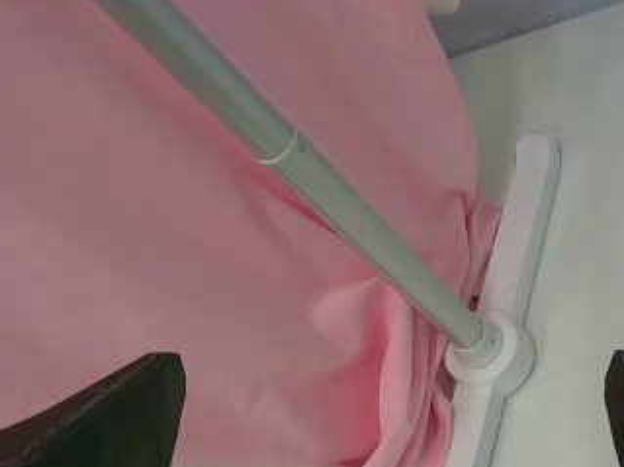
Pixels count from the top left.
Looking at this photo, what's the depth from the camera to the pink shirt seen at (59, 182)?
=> 0.357m
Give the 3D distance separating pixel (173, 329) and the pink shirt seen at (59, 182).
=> 0.095m
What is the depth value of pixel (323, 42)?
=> 0.437m
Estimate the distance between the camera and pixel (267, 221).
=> 0.440m
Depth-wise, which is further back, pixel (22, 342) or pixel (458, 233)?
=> Pixel (458, 233)
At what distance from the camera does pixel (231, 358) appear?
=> 0.427m
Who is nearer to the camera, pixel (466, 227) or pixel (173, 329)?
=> Pixel (173, 329)
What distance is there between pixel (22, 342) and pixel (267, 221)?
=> 0.144m
